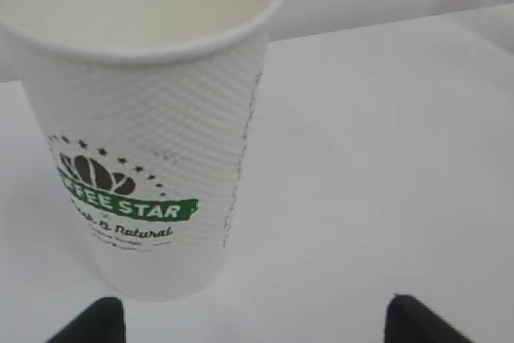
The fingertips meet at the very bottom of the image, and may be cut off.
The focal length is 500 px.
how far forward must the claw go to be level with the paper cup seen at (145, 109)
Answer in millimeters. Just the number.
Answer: 28
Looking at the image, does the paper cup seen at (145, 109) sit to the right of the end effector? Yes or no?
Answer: No
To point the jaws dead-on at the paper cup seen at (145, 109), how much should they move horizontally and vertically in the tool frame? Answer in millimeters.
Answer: left by 28 and up by 48
